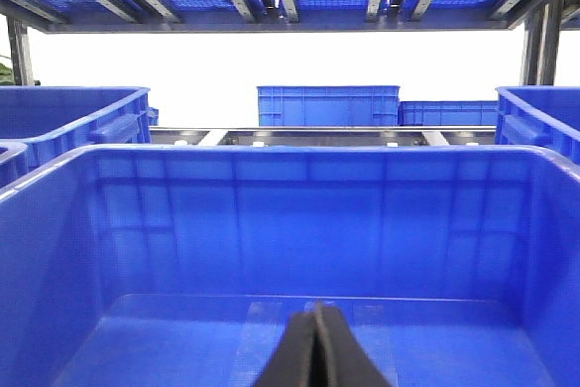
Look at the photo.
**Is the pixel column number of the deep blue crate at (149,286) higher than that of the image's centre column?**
no

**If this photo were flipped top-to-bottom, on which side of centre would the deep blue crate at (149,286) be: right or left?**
left

